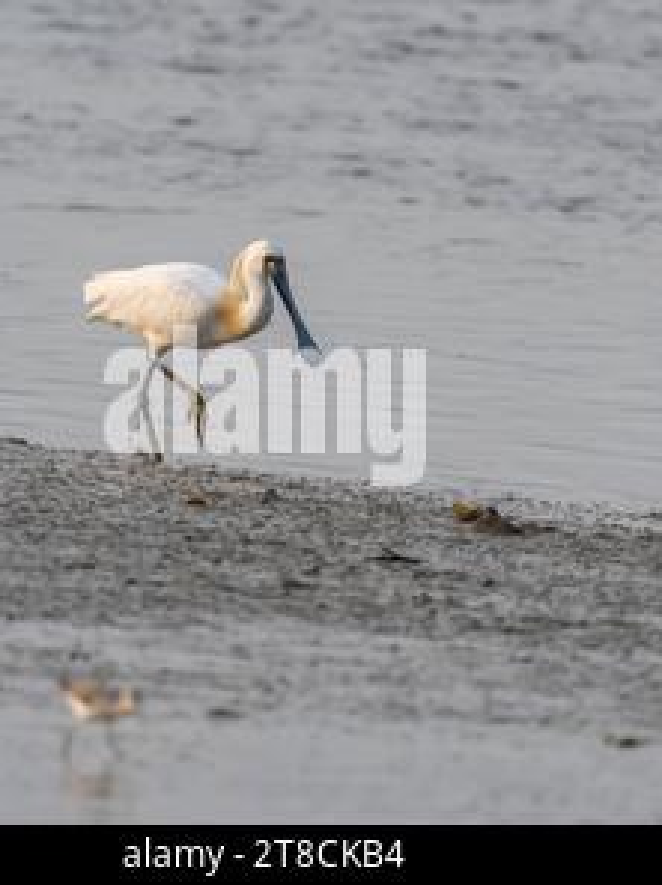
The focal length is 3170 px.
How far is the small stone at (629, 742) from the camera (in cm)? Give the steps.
Opposite edges: (604, 740), (648, 741)
Actual span: about 12.5 cm
Span in pixels = sqrt((648 - 604)^2 + (741 - 740)^2) = 44 px
Depth = focal length * actual span / span in pixels = 3170 * 12.5 / 44 = 900.6 cm
